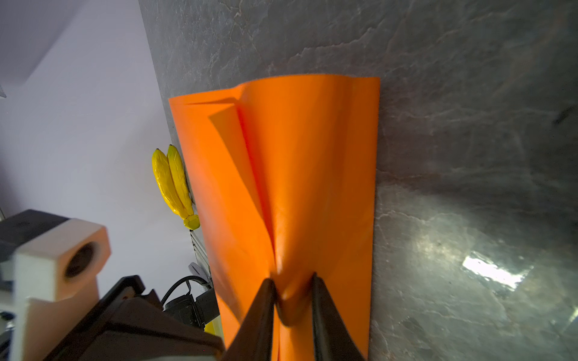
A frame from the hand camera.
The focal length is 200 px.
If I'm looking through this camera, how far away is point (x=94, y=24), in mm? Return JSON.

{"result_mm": 514}

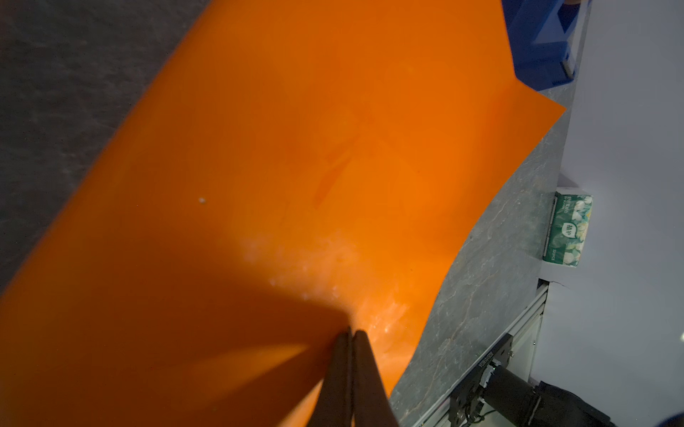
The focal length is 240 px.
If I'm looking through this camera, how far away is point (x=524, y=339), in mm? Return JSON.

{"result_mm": 544}

